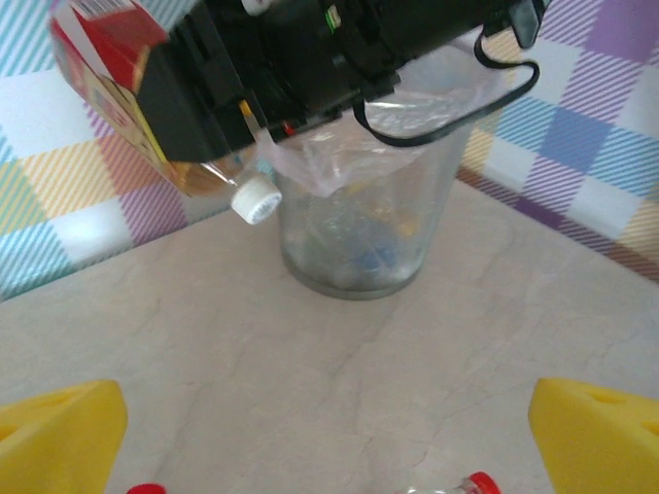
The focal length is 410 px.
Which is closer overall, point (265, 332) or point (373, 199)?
point (373, 199)

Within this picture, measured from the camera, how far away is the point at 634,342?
1.651ft

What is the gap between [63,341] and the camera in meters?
0.473

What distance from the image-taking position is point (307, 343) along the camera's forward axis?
0.485 metres

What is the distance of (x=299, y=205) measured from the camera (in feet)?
1.550

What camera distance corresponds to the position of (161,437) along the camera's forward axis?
0.394 meters

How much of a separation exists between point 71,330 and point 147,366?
0.383 feet

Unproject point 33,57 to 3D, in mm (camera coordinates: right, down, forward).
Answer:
(-307, -202, 423)

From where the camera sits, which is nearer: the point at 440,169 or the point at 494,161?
the point at 440,169

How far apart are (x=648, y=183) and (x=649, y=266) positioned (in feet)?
0.455

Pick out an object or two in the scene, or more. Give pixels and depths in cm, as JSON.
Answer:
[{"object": "bin", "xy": [355, 237], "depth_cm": 46.9}]

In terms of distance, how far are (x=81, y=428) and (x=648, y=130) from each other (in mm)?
750

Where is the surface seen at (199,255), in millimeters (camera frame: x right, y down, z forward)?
(-182, 11, 591)

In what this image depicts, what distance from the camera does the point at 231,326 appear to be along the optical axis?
0.499m

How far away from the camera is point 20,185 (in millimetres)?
476

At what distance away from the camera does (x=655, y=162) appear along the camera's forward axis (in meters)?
0.588

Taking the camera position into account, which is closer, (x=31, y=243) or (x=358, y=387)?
(x=358, y=387)

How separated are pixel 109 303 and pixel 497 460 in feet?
1.588
